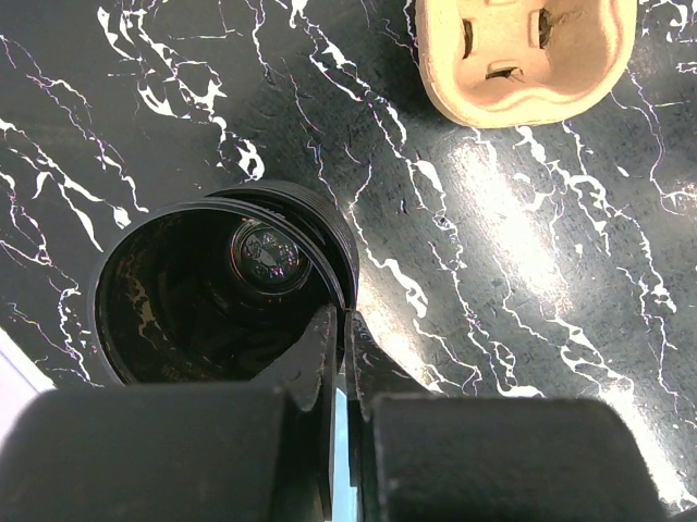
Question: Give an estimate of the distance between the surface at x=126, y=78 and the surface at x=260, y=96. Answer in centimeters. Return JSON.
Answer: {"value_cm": 9.3}

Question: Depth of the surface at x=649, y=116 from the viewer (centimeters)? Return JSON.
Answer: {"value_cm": 28.3}

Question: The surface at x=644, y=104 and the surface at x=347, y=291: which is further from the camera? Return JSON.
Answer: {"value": "surface at x=644, y=104"}

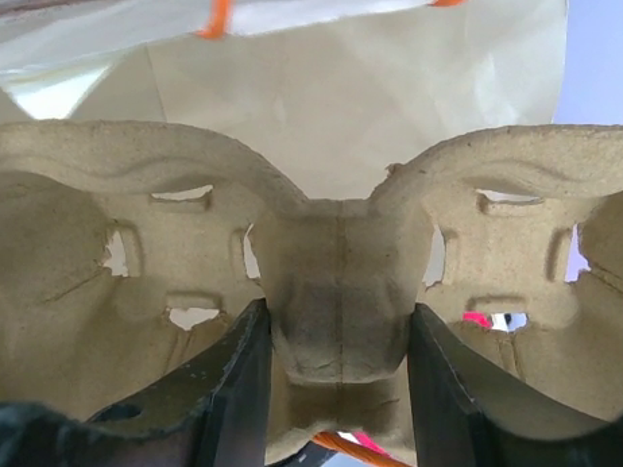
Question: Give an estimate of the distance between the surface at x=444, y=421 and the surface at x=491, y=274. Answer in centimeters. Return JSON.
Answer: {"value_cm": 9.7}

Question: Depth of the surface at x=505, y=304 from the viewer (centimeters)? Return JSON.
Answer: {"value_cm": 17.0}

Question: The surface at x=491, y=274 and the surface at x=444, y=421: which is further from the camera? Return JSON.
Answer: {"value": "surface at x=491, y=274"}

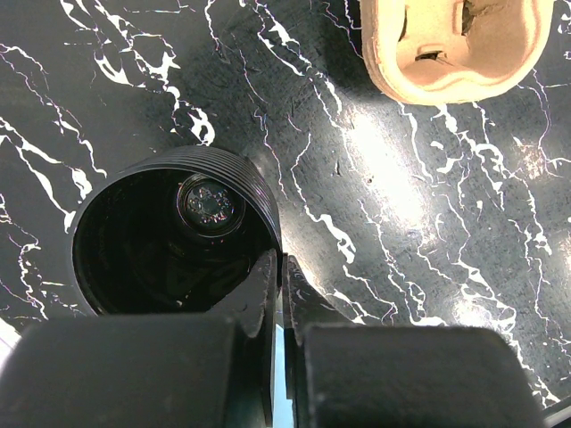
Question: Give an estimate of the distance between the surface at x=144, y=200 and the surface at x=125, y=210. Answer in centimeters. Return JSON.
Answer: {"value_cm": 2.0}

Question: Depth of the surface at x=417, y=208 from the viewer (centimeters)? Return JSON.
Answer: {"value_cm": 30.1}

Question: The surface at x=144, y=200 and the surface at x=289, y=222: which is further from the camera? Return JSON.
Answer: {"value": "surface at x=289, y=222"}

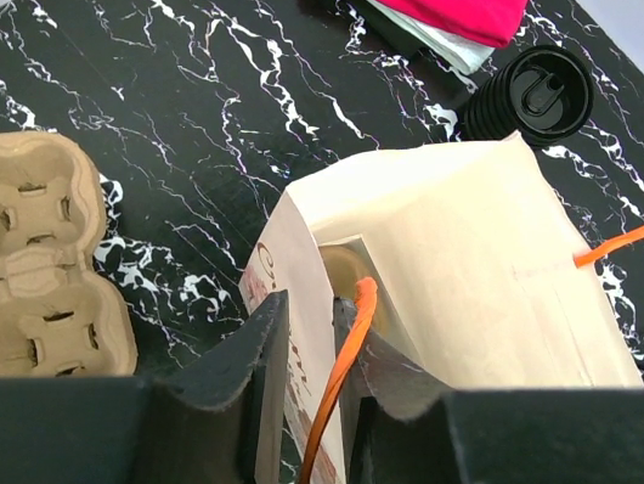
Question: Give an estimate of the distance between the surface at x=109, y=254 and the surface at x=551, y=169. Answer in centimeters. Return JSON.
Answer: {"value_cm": 46.9}

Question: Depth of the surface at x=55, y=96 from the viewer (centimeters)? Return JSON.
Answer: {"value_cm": 43.4}

